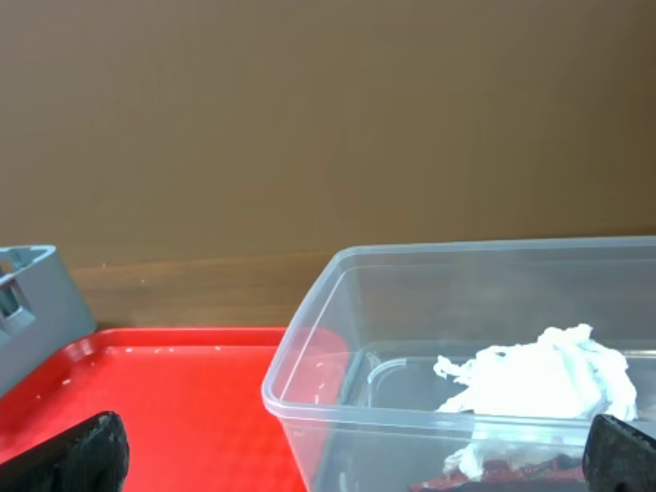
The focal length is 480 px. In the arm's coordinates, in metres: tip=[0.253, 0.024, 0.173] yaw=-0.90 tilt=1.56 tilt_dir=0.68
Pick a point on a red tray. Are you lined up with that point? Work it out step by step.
Red tray: at (174, 377)
Going straight down, the gripper lands: below the image
Gap right in the image ~ -0.190 m
Gap up in the image ~ 0.268 m
Image right, in the arm's axes = (cos(yaw), sin(yaw)) = (cos(-0.90), sin(-0.90)) = (0.622, -0.783)
Image up, in the arm's axes = (-sin(yaw), cos(yaw)) = (0.783, 0.622)
Move = gap right * image right + gap up * image up = -0.190 * (0.622, -0.783) + 0.268 * (0.783, 0.622) = (0.092, 0.315) m
New position = tip + move = (0.253, 0.024) + (0.092, 0.315) = (0.345, 0.339) m
Distance to move = sqrt(0.092**2 + 0.315**2) = 0.328 m
Lined up (within 0.02 m)? 0.328 >= 0.02, so no
